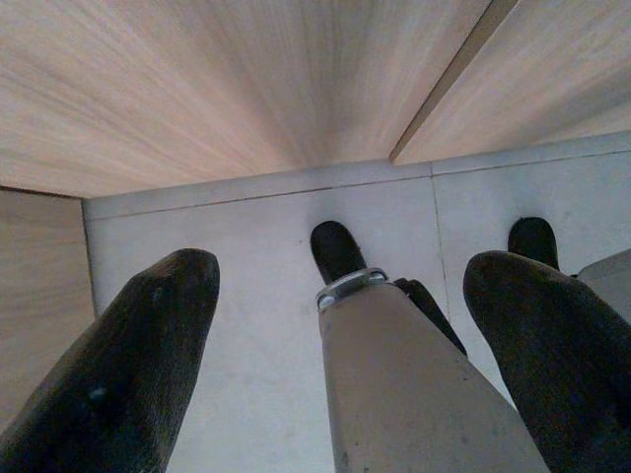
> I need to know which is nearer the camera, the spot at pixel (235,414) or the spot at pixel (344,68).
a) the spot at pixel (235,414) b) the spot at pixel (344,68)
b) the spot at pixel (344,68)
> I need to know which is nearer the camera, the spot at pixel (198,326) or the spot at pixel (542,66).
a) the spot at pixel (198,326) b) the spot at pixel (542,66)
a) the spot at pixel (198,326)
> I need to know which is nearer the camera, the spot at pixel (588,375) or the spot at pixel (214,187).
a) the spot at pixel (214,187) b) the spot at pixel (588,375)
b) the spot at pixel (588,375)
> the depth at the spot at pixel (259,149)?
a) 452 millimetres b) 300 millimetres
a) 452 millimetres
